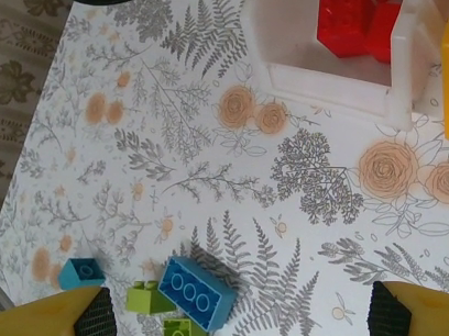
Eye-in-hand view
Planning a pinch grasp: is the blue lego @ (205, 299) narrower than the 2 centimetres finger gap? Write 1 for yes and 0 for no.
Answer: 0
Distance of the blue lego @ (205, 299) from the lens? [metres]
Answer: Roughly 0.345 metres.
